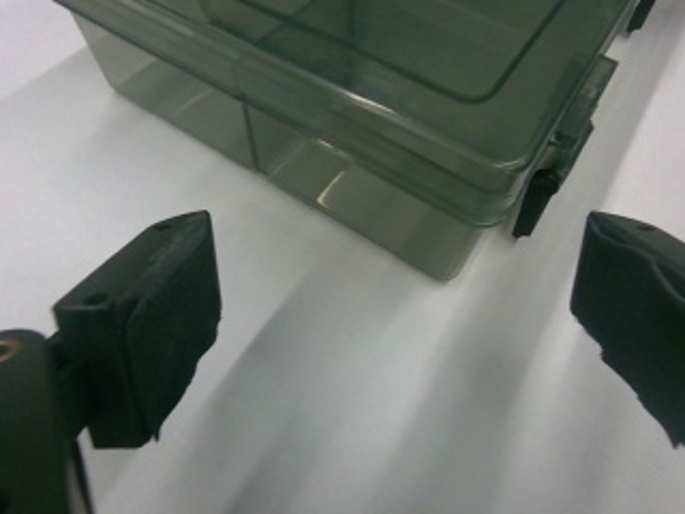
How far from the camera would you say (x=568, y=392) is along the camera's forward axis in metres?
0.110

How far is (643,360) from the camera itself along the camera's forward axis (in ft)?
0.236

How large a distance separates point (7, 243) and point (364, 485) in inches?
4.38

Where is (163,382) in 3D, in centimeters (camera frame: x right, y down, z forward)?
(-2.8, 2.0, 7.4)

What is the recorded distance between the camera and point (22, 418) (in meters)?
0.052

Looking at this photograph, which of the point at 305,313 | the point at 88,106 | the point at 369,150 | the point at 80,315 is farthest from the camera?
the point at 88,106

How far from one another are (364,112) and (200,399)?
0.073 metres

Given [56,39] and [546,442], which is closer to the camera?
[546,442]

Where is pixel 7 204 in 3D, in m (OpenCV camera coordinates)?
(-0.093, -0.015, 0.134)

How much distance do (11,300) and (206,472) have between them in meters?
0.067

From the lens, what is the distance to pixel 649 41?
0.182 meters

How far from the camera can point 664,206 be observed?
0.457ft

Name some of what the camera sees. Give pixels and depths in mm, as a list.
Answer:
- box (341, 97): 92 mm

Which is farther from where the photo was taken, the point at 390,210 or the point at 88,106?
the point at 88,106

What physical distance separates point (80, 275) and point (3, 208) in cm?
3.3

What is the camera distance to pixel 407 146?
0.089 meters

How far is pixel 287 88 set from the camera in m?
0.099

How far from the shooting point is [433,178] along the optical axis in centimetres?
8.9
